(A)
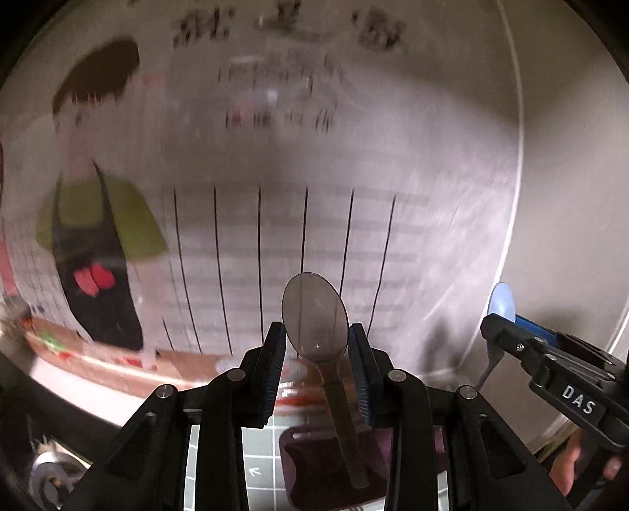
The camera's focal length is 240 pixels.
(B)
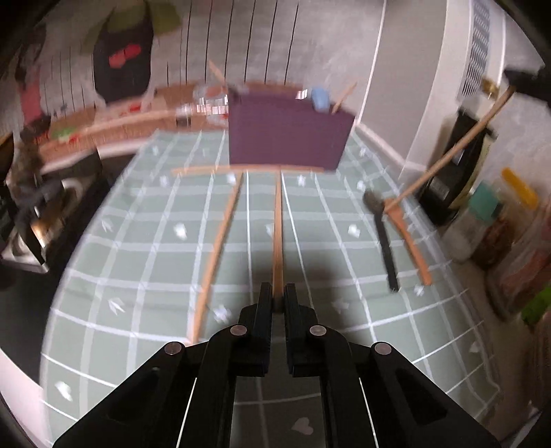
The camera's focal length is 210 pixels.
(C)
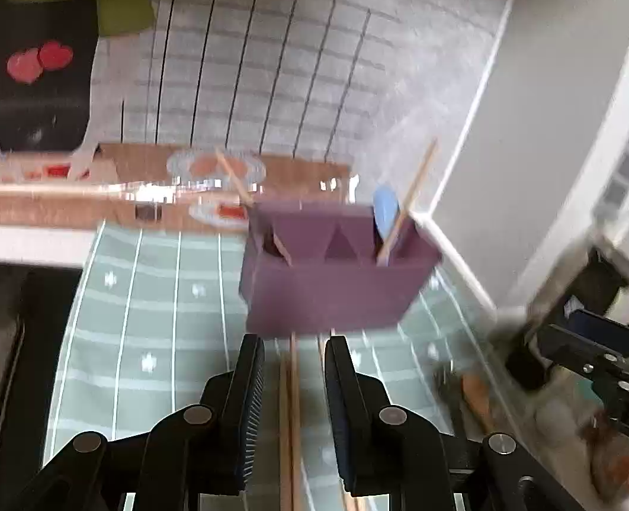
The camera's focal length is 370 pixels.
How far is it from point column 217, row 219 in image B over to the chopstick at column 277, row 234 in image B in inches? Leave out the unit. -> 2.7
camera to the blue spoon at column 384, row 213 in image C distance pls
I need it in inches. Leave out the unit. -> 15.0
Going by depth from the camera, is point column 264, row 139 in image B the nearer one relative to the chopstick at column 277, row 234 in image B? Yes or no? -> No.
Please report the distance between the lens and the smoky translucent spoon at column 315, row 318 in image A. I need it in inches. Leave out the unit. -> 5.0
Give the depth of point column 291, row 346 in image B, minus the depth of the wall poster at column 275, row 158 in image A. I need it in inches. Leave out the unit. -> -4.6
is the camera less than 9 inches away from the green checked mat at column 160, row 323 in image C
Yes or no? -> No.
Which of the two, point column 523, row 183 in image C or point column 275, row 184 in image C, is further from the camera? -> point column 275, row 184 in image C
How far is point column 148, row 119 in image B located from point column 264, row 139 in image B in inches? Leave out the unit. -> 11.6
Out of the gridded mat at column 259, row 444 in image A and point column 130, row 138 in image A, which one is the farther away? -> gridded mat at column 259, row 444 in image A
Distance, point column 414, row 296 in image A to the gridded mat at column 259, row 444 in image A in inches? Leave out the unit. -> 11.0
